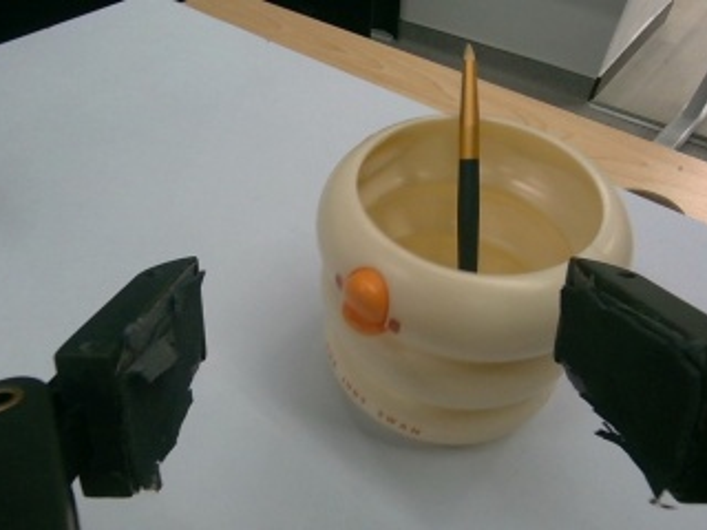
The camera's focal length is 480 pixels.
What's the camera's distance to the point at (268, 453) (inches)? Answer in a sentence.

Looking through the camera, the point at (268, 453) is about 7.7 in away.

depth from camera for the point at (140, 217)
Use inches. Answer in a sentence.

From the viewpoint of this photo, the point at (140, 217) is 11.3 in away.

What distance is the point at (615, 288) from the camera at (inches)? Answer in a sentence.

In this image, the depth of the point at (615, 288) is roughly 3.4 in.

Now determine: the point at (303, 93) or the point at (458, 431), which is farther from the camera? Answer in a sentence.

Of the point at (303, 93) and the point at (458, 431), the one sitting further away is the point at (303, 93).

